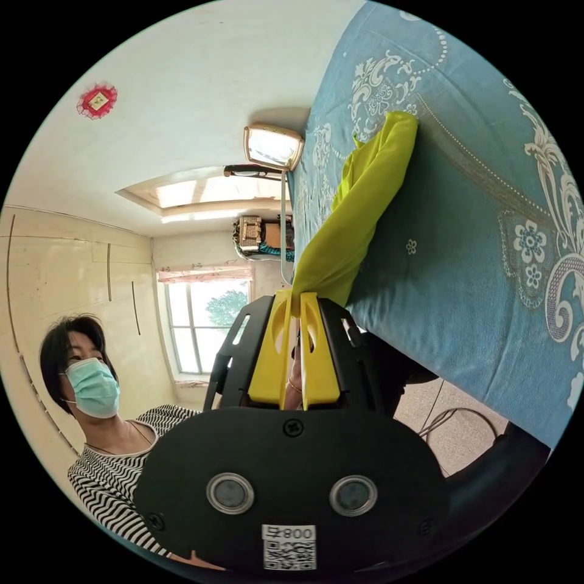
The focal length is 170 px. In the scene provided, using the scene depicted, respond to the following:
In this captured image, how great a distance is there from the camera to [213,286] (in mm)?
4437

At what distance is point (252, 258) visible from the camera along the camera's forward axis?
360.9 cm

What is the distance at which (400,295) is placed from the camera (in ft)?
1.03

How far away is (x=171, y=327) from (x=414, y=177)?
6.09 metres

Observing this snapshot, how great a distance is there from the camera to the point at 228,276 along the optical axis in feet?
13.87

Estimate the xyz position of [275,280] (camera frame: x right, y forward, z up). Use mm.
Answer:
(-497, 4477, 447)

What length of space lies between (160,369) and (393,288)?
6033 mm

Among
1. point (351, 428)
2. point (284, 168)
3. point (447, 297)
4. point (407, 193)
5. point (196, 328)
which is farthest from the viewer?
point (196, 328)

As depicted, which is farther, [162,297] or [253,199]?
[162,297]

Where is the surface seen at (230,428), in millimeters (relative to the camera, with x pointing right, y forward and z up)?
(-21, 43, -43)

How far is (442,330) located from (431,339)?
0.03m

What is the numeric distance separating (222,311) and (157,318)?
206.0cm

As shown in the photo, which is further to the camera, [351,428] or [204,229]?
[204,229]

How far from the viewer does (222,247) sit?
4.08 meters

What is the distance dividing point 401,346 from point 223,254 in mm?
4480

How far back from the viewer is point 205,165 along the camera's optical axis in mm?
1364

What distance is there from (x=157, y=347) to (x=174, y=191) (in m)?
4.34

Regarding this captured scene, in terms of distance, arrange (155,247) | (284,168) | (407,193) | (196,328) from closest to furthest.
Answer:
(407,193)
(284,168)
(155,247)
(196,328)

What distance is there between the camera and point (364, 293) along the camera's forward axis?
0.45 metres

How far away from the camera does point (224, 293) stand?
14.812 feet

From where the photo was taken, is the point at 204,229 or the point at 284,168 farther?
the point at 204,229

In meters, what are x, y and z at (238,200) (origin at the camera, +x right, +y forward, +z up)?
(-0.994, 2.697, 1.733)

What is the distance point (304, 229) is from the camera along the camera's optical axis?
3.872 feet
